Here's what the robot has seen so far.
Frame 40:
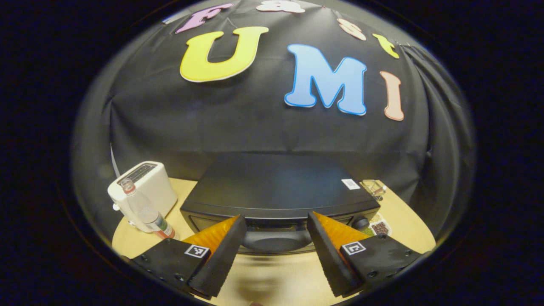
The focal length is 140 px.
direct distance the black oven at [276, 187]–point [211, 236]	16 centimetres
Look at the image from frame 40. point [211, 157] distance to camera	48 centimetres
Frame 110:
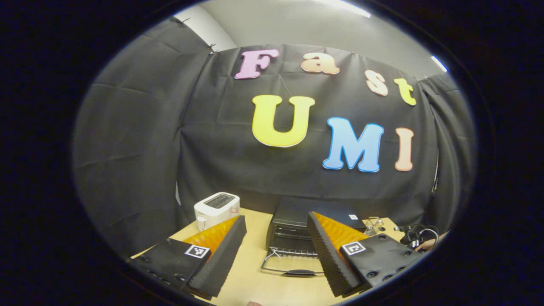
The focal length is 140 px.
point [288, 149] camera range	71 centimetres
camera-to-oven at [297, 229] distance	37 centimetres
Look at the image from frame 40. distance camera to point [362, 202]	18 centimetres
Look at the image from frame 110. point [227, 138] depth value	76 centimetres
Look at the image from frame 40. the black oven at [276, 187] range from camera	23 centimetres
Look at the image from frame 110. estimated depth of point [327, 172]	68 centimetres
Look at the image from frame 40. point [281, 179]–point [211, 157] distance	34 centimetres
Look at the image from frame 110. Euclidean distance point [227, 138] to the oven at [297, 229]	64 centimetres
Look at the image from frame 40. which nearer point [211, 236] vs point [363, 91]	point [211, 236]
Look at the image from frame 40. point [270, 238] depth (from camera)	13 centimetres
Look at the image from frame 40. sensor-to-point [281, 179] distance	26 centimetres
